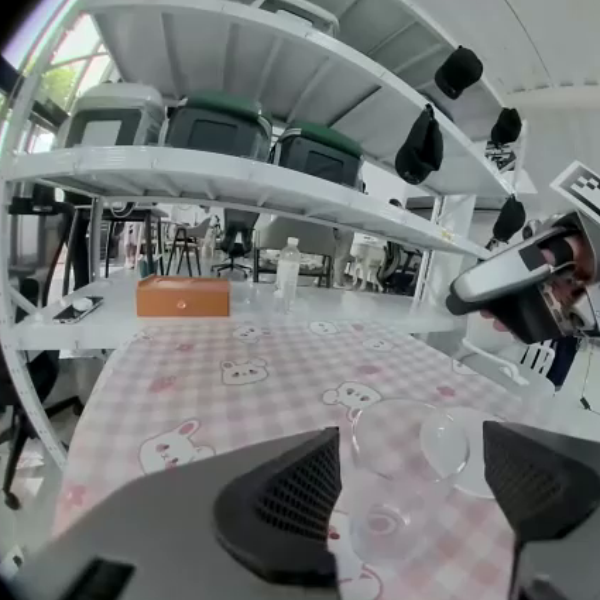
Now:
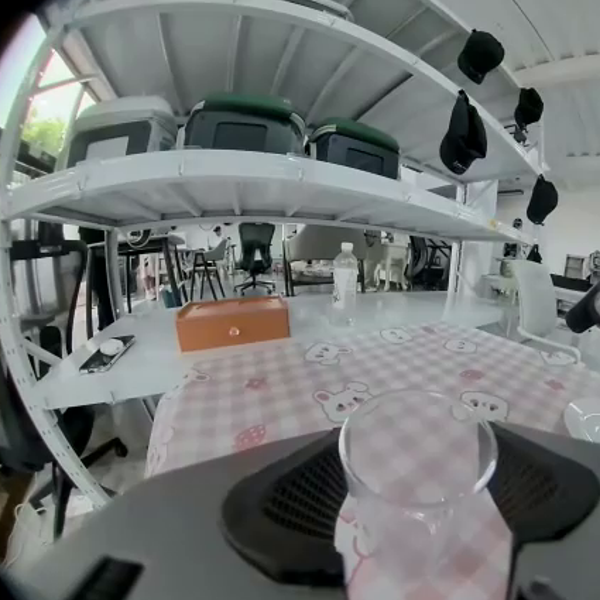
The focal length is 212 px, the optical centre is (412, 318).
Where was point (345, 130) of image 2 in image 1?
[310, 134]
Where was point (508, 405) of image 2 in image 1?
[380, 400]
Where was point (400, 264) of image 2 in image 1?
[377, 266]
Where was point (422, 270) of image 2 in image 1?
[393, 274]
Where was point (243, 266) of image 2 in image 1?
[223, 246]
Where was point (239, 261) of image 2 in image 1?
[219, 242]
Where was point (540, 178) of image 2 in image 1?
[510, 197]
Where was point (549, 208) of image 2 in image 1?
[516, 227]
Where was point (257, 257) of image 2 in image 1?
[238, 240]
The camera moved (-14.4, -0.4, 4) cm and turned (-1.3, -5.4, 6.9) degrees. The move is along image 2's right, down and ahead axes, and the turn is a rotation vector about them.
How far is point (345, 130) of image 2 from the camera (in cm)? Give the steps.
In image 1: (310, 134)
Lens distortion: too large to triangulate
Estimated depth ≈ 47.3 cm
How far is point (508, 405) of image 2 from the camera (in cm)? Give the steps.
In image 1: (380, 400)
Lens distortion: too large to triangulate
Estimated depth ≈ 28.5 cm
